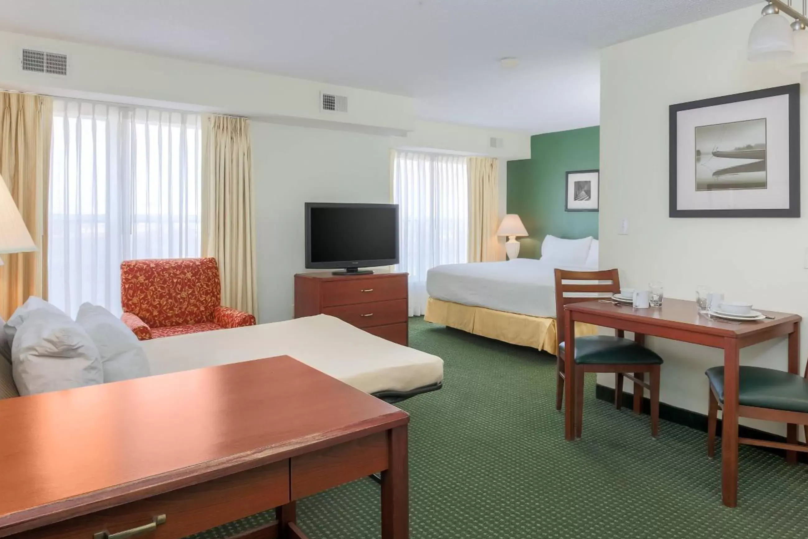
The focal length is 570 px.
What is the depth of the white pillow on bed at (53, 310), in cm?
233.2
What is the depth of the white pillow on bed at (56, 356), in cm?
182.7
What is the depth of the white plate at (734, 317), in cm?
278.3
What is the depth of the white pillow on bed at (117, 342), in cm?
227.0
